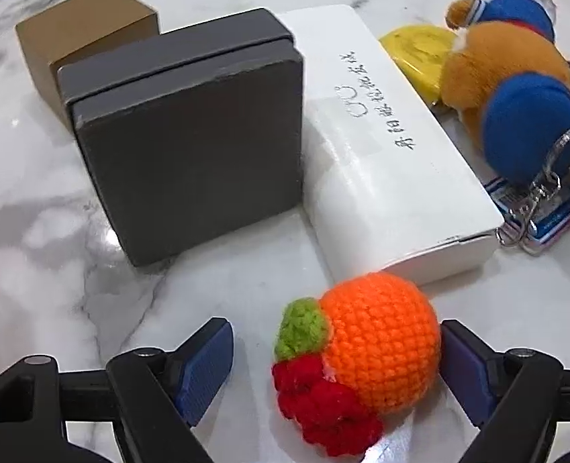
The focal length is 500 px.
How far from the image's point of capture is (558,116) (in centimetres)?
15.2

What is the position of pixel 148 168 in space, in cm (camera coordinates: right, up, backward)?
(-4.0, 1.8, -14.3)

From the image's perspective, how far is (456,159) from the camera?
0.515ft

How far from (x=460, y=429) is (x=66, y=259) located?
5.58 inches

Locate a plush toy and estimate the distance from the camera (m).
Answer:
[509, 78], 0.161 m

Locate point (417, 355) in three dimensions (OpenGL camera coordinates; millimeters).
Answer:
(31, -29, -113)

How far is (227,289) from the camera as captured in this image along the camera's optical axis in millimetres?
161

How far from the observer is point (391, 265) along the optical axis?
14.3 centimetres

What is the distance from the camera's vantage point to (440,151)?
0.16 meters

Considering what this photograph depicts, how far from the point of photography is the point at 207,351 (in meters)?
0.11

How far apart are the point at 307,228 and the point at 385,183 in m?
0.04

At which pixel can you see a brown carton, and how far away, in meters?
(81, 39), 0.195 meters

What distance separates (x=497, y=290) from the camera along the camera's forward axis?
0.16 metres

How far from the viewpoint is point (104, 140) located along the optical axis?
130mm

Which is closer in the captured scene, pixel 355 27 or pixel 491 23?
pixel 491 23

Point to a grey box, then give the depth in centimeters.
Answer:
(188, 139), 14.3 centimeters

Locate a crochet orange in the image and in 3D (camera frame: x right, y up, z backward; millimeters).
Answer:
[365, 343], at (18, -26, -113)

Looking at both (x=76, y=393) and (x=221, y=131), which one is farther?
(x=221, y=131)

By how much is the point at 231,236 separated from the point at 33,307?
0.07 metres

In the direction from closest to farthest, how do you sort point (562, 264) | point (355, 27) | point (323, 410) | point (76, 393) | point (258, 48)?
point (76, 393), point (323, 410), point (258, 48), point (562, 264), point (355, 27)

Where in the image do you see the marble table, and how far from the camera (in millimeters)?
(1,192), 187 millimeters

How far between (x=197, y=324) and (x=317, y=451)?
0.05 m

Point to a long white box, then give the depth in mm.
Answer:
[390, 139], 160 mm
